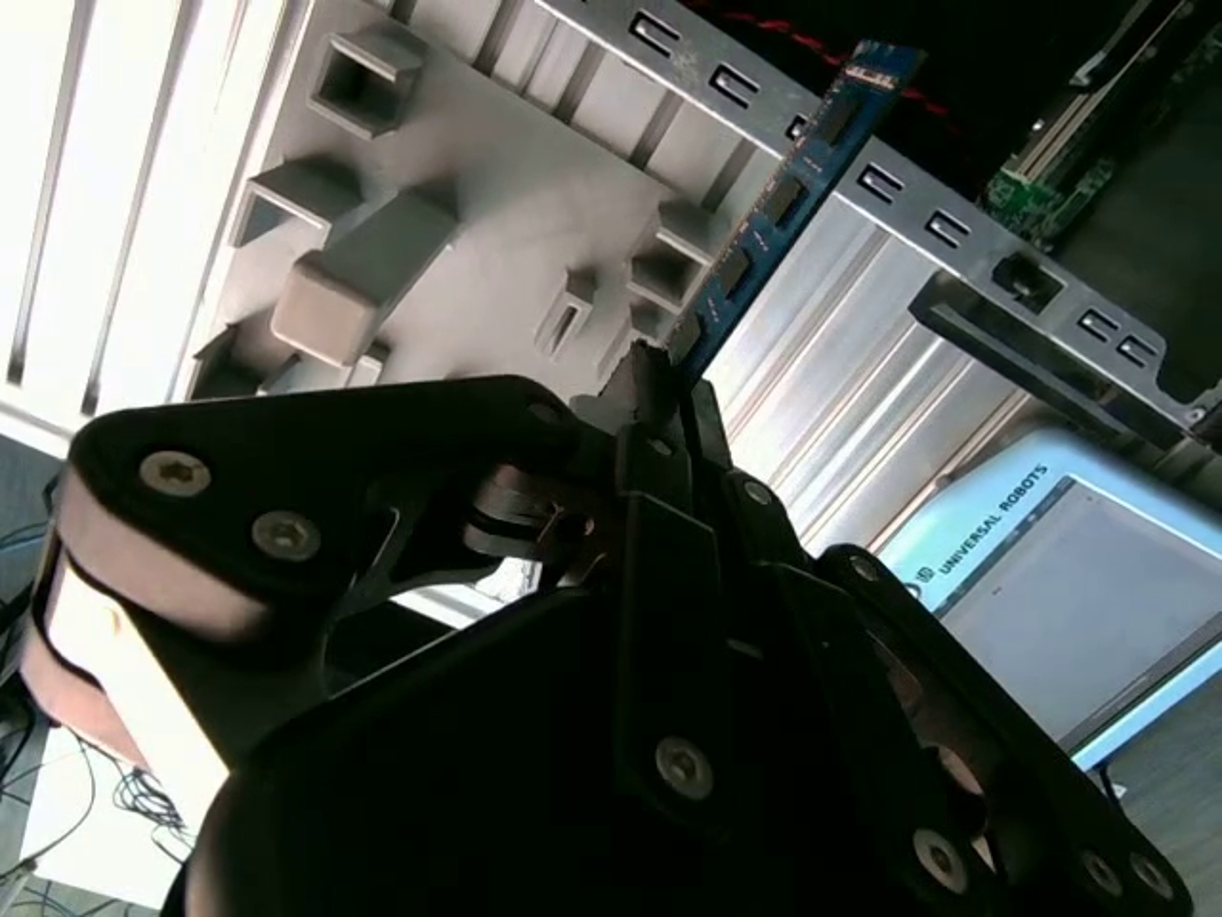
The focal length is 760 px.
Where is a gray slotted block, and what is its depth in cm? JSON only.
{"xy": [346, 287], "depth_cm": 23.4}
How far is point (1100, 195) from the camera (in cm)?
33.4
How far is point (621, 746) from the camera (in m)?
0.066
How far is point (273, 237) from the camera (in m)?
0.363
